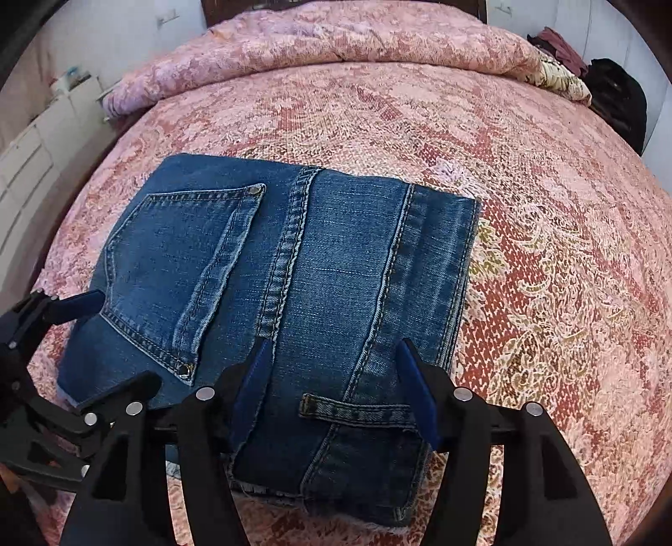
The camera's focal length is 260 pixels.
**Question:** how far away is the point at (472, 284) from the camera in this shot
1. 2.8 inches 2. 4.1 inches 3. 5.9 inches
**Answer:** 3. 5.9 inches

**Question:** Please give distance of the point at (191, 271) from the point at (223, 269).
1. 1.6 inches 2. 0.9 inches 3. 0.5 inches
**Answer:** 2. 0.9 inches

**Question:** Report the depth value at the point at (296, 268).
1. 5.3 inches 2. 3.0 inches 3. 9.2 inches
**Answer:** 1. 5.3 inches

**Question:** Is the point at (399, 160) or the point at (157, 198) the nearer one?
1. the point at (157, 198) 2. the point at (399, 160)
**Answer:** 1. the point at (157, 198)

